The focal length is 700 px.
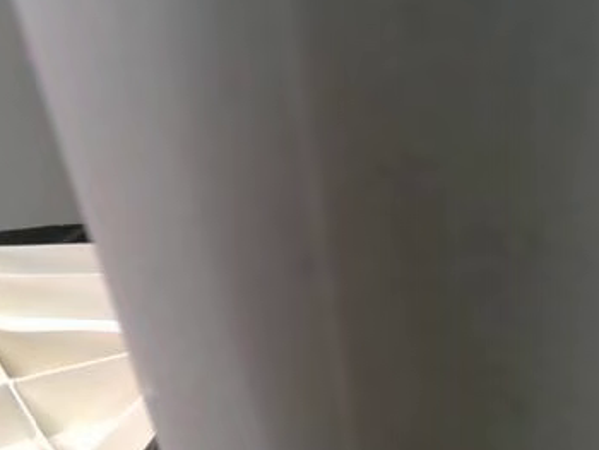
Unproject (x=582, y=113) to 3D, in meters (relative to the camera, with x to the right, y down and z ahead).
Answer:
(0.018, -0.007, 0.043)

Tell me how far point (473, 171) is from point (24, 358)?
371 mm

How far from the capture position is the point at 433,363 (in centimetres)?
4.9

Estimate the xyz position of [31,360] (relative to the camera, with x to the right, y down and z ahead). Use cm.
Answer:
(-13.8, 7.1, 37.0)

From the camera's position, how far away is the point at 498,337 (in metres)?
0.048

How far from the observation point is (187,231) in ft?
0.165

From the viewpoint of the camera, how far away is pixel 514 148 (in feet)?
0.144

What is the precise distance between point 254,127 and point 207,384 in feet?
0.070

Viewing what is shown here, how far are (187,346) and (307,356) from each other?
1.0 cm

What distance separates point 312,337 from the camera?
5.0cm

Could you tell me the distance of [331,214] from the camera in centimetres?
4.7

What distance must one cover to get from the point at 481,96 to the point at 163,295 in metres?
0.028

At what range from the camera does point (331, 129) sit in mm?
45

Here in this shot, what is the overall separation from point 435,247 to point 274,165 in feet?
0.040

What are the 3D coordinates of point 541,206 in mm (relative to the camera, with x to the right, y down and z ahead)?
(16, -1, 45)

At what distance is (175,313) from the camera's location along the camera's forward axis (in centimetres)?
5.4

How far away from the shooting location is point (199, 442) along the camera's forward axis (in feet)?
0.191
